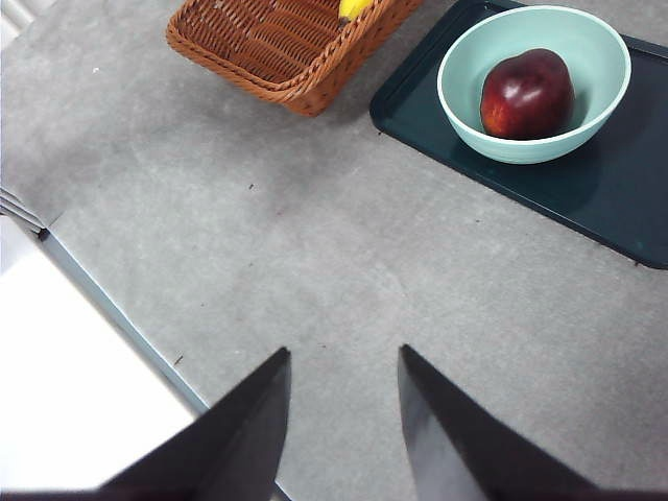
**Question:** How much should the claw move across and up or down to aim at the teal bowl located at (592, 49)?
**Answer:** 17.2 cm to the right, 8.3 cm up

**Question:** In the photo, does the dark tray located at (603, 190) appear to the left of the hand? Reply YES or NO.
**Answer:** NO

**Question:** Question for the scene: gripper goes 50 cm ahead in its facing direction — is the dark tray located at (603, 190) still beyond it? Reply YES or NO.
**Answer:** NO

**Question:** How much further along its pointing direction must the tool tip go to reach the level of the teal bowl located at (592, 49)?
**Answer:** about 24.9 cm

